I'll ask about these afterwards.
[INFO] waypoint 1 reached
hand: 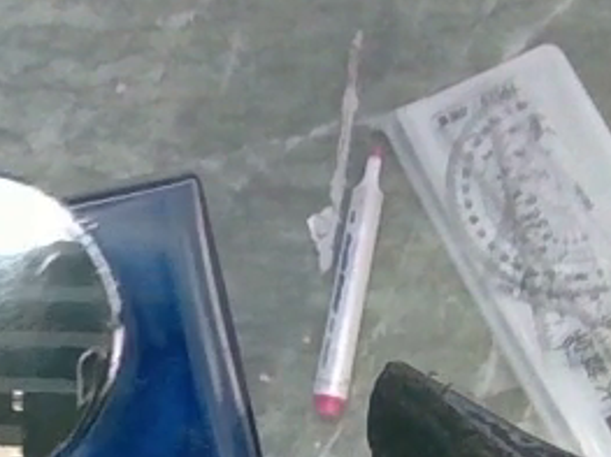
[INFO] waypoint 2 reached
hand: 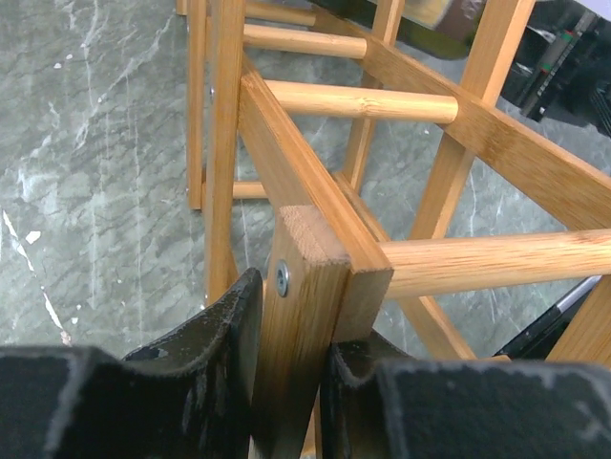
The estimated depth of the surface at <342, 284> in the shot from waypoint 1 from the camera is 41 centimetres.
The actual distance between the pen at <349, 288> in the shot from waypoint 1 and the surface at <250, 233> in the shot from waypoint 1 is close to 5 centimetres.
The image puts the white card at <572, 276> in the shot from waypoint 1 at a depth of 42 centimetres.
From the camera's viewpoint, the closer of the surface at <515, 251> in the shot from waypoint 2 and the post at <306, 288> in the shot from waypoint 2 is the post at <306, 288> in the shot from waypoint 2.
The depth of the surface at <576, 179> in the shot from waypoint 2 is 14 centimetres.
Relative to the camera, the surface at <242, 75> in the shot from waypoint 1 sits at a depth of 43 centimetres.
